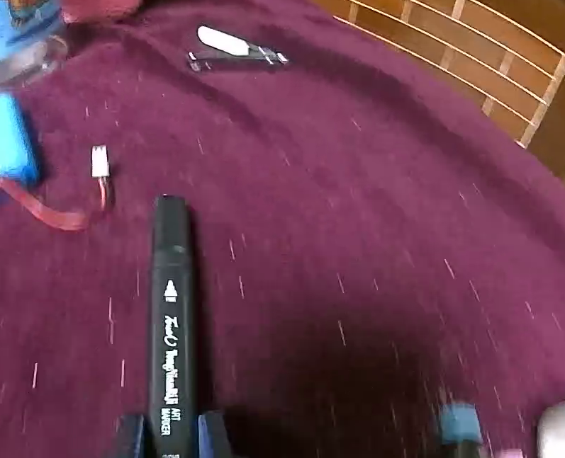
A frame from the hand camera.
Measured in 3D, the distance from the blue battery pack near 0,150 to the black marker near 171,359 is 127 mm.
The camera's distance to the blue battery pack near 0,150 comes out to 165 mm.
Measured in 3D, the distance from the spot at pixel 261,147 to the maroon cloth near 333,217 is 50 mm.
